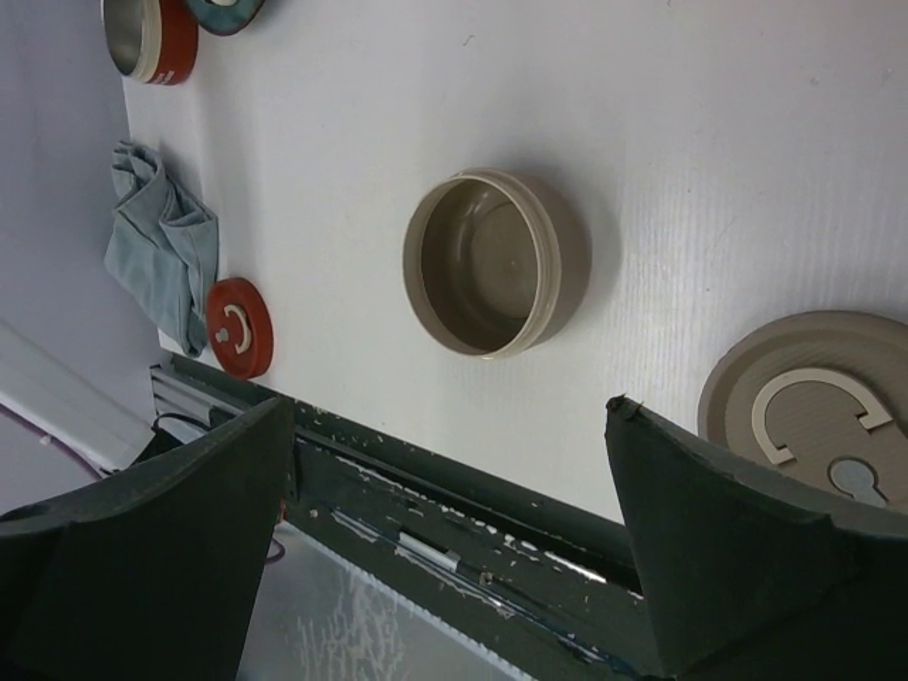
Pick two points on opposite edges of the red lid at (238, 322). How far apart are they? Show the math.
Actual span ≈ 11.1 cm
Edges: (229, 278), (249, 377)
Span in pixels = √((249 − 229)² + (377 − 278)²) = 101 px
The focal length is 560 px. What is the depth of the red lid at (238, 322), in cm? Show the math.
Depth = focal length × actual span / span in pixels = 560 × 11.1 / 101 = 61.5 cm
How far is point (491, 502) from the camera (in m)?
0.44
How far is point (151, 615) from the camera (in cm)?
8.0
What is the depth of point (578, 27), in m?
0.31
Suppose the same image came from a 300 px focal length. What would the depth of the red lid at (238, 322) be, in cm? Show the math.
Depth = focal length × actual span / span in pixels = 300 × 11.1 / 101 = 33.0 cm
